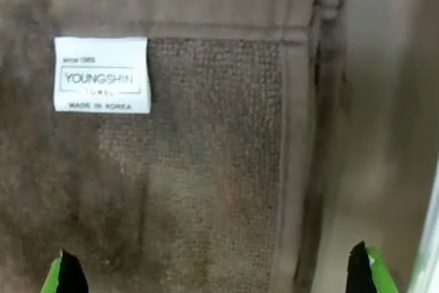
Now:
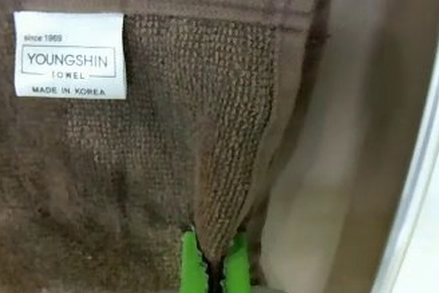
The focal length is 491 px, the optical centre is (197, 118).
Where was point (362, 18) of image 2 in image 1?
[385, 38]
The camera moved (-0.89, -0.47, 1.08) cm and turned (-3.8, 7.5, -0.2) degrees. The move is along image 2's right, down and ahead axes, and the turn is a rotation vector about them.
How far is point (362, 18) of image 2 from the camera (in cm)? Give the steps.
Same point in image 1: (385, 38)
Lens distortion: too large to triangulate
Depth ≈ 13.6 cm
